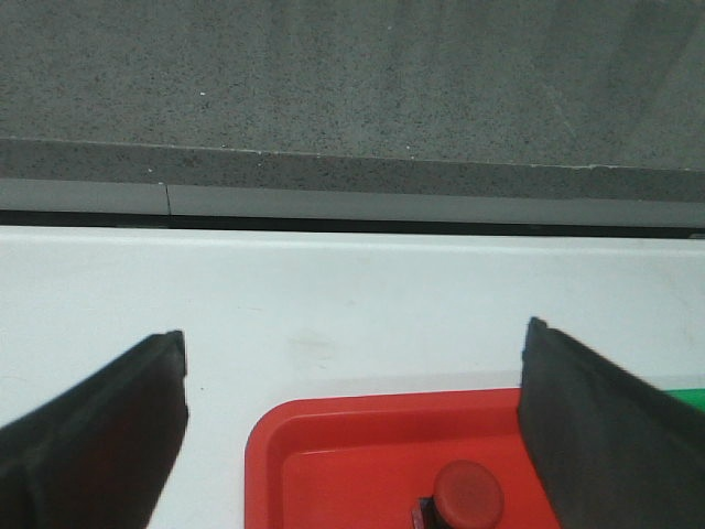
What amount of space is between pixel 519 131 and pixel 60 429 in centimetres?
49.8

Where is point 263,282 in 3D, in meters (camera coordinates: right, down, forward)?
(-0.079, 0.037, 0.473)

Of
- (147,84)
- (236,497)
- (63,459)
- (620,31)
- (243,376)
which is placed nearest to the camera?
(63,459)

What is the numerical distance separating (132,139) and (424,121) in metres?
0.254

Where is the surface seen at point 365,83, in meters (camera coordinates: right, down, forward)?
(0.012, -0.156, 0.537)

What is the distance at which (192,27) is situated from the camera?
1.865ft

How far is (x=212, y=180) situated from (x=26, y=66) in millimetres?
197

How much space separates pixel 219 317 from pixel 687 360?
40.0cm

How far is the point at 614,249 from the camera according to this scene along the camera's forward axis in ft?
1.821

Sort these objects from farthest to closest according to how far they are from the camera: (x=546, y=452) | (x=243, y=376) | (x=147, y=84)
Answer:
(x=147, y=84), (x=243, y=376), (x=546, y=452)

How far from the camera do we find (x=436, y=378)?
428 millimetres

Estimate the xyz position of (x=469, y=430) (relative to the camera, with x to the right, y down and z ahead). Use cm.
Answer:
(8.4, 13.7, 39.0)

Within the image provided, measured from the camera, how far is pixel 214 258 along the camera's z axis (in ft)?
1.590

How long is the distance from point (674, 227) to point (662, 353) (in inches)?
6.90

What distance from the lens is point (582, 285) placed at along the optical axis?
0.516 metres

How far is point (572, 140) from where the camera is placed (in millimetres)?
511

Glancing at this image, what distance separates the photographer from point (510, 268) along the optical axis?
52.1 centimetres

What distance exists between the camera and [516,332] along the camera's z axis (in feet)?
1.540

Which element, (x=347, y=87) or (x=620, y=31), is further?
(x=620, y=31)

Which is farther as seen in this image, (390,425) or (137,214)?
(137,214)

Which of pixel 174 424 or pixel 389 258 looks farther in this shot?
pixel 389 258

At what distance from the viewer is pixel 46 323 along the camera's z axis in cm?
41.8

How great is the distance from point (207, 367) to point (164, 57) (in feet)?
0.986
